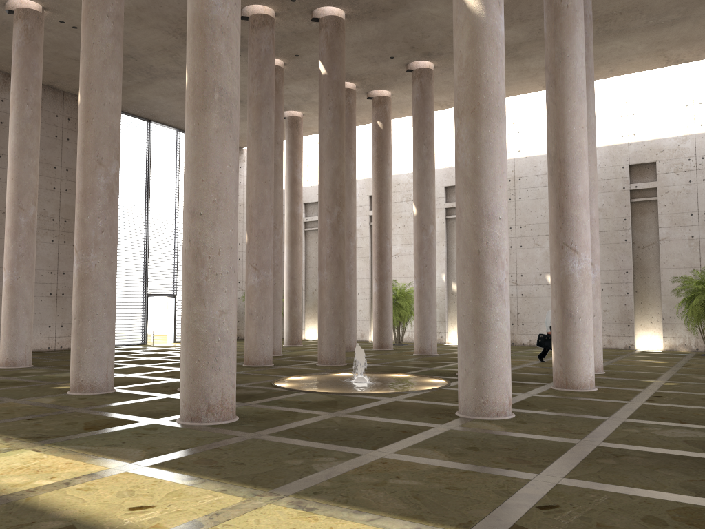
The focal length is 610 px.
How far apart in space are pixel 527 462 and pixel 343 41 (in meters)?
14.9

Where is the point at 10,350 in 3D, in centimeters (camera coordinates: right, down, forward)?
(-946, 237, 1689)

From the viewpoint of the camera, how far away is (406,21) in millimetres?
18943

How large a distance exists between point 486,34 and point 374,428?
6.10 metres

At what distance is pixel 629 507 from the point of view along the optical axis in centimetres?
494

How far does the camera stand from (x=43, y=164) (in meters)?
24.1

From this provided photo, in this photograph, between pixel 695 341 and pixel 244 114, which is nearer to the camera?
pixel 695 341

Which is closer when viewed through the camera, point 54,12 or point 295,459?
point 295,459

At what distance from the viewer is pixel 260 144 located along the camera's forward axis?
17.7 m

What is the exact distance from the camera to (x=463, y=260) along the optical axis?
365 inches

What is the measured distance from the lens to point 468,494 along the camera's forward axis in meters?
5.32

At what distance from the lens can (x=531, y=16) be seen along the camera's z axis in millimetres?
18595

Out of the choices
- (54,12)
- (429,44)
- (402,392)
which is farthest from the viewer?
(429,44)

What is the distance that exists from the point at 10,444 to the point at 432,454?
4.99m

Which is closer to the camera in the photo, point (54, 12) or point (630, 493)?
point (630, 493)

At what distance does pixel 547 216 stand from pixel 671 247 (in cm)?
492

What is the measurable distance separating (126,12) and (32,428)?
1423cm

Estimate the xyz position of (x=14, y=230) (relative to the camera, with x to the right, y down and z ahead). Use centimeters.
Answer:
(-949, -96, 1713)

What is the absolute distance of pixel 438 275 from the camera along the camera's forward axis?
28.6 meters

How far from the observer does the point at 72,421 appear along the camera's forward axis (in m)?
8.83

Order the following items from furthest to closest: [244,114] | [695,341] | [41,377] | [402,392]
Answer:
[244,114], [695,341], [41,377], [402,392]

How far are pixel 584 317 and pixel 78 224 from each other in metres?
10.1

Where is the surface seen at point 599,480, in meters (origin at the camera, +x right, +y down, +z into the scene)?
(2.32, 2.03, 5.74)
